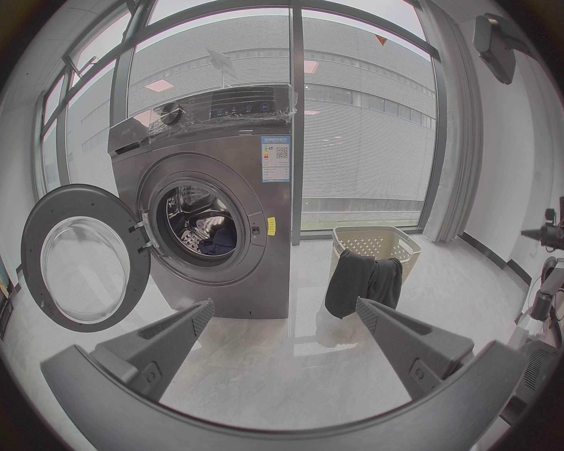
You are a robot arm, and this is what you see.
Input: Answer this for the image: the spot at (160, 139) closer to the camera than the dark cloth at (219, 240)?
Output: Yes
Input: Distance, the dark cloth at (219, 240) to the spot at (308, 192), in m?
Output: 0.808m
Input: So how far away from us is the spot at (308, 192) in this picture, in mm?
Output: 1179mm
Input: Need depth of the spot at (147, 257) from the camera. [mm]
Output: 405mm
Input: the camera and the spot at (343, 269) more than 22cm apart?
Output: Yes
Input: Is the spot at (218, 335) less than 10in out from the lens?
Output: No
